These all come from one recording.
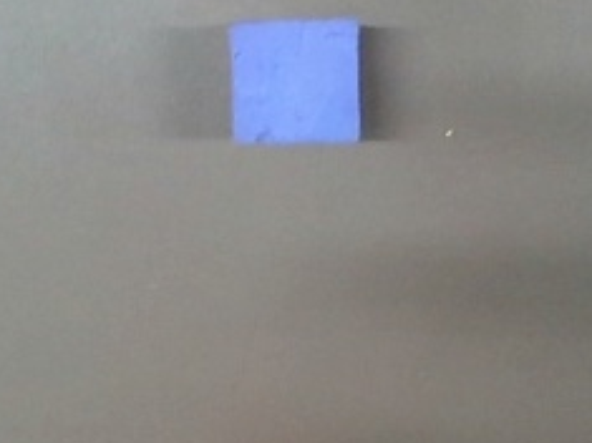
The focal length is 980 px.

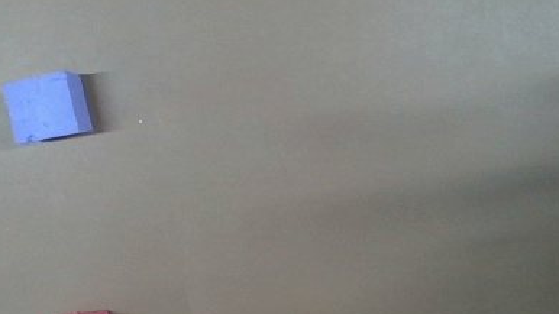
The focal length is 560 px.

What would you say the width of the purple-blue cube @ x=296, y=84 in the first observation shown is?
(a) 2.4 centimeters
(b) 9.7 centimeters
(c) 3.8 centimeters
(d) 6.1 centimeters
d
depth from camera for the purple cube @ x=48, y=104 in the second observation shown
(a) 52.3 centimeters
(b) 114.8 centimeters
a
